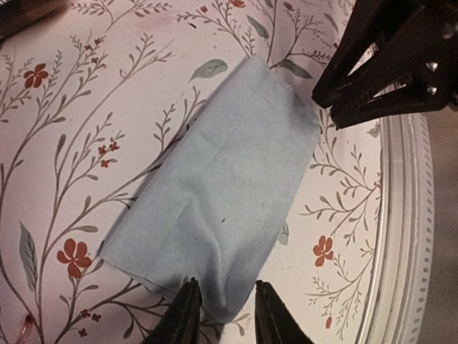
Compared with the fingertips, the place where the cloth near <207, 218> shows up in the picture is higher.
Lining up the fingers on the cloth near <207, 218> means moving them 0.9 cm left and 2.0 cm up.
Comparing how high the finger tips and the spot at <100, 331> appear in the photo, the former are higher.
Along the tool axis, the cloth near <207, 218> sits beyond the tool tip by 2.6 cm.
